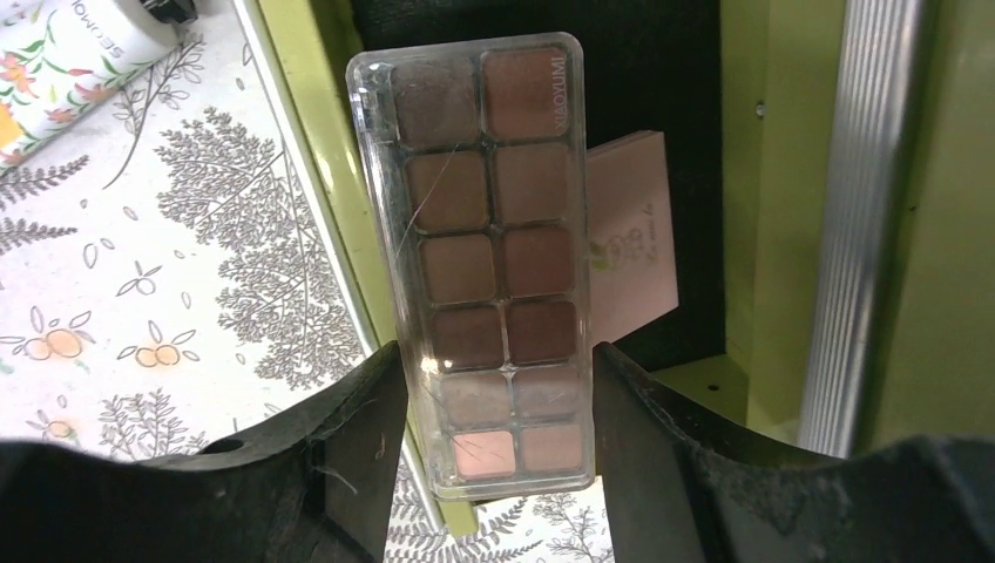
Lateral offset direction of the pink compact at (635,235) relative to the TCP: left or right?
right
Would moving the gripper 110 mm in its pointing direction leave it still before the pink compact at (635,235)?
no
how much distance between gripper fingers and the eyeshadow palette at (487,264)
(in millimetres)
31
